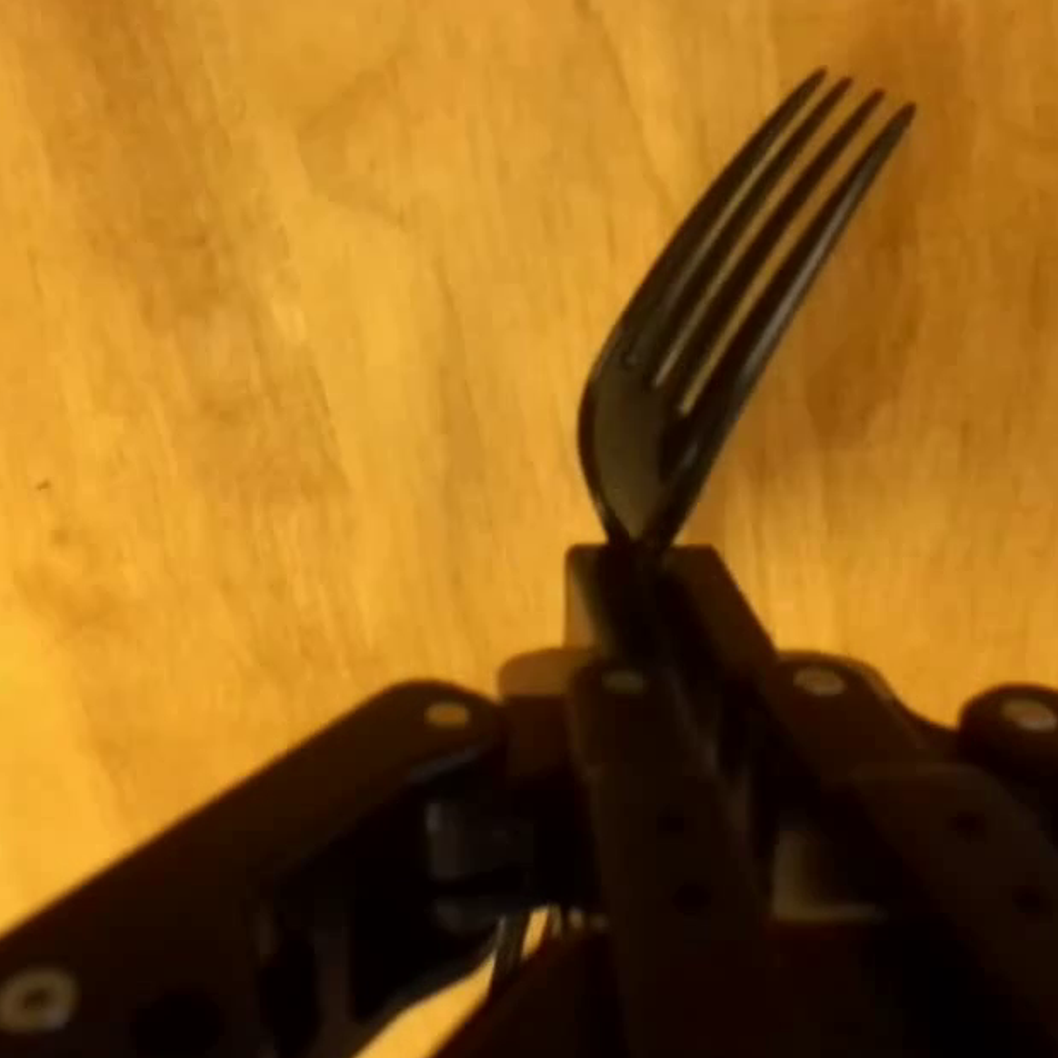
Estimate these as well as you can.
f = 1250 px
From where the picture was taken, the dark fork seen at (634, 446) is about 0.163 m away.
